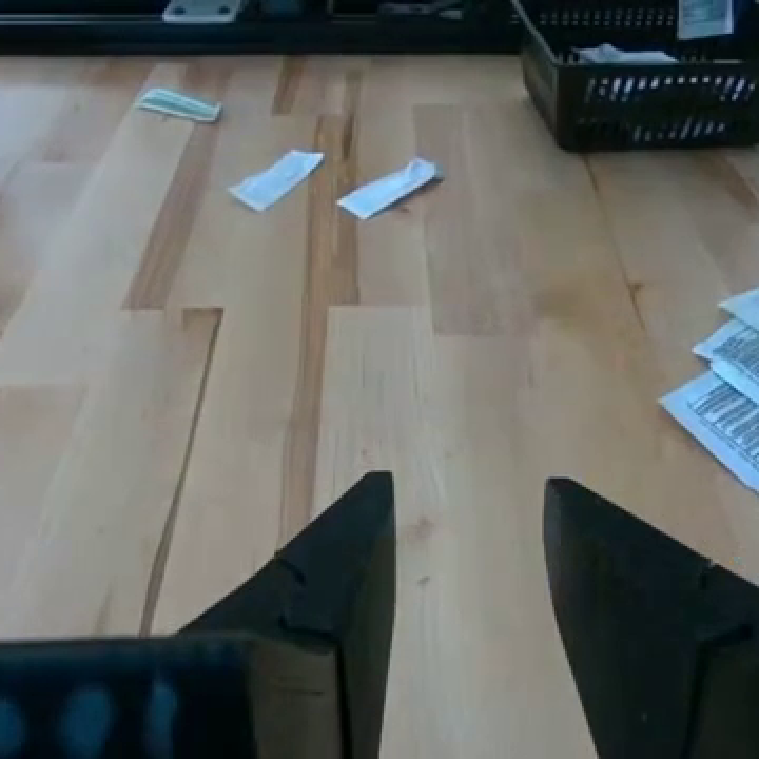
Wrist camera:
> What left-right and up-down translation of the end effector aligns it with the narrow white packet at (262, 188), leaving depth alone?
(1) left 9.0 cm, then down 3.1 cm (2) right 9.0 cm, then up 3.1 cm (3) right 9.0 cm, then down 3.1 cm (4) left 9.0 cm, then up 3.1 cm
(4)
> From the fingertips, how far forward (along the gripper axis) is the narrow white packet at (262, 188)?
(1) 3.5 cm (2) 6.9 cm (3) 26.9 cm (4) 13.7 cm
(3)
